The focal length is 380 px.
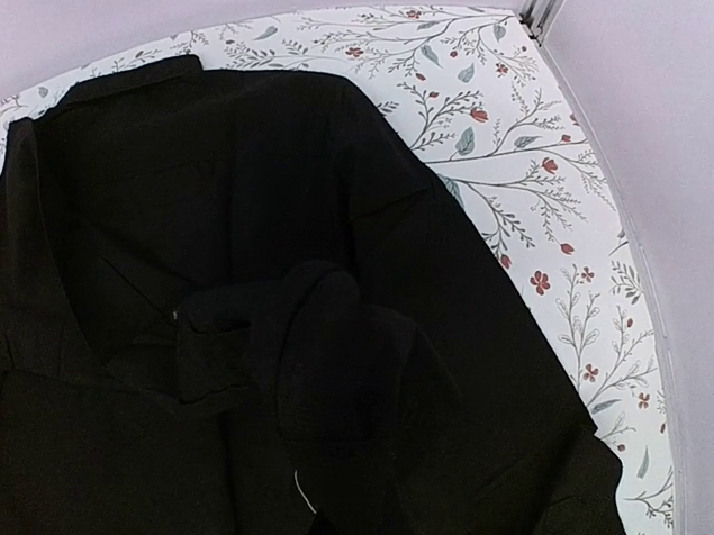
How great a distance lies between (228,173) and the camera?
10.17 inches

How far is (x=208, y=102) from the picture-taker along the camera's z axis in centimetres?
27.5

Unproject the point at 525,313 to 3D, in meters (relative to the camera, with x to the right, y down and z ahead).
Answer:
(0.116, 0.031, 0.245)

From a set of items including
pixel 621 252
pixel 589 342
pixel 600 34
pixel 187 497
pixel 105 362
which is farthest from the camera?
pixel 600 34

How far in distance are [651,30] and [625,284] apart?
0.233 metres

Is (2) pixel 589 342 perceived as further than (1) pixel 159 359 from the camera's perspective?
Yes

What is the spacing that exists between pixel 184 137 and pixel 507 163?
25.6cm

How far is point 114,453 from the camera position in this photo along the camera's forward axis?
0.201 m

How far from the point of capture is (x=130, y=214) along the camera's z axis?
249 mm

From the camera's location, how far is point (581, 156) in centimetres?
29.2

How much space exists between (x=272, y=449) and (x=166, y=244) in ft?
0.499

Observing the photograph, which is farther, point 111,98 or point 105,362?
point 111,98

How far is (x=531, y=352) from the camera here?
0.772ft

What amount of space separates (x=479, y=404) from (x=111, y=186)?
0.311 metres

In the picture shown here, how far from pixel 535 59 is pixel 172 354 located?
42.1 centimetres

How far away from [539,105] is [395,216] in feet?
0.640

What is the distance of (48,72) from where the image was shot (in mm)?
313

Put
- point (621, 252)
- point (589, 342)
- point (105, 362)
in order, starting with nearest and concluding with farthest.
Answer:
point (105, 362) < point (589, 342) < point (621, 252)

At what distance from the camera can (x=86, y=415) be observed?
20.7 centimetres

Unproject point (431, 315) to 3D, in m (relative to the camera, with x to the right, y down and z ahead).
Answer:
(0.047, 0.030, 0.239)

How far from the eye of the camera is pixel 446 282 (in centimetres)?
24.6

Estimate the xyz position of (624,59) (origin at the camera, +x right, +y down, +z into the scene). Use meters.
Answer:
(0.260, -0.202, 0.270)

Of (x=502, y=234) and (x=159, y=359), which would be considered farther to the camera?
(x=502, y=234)
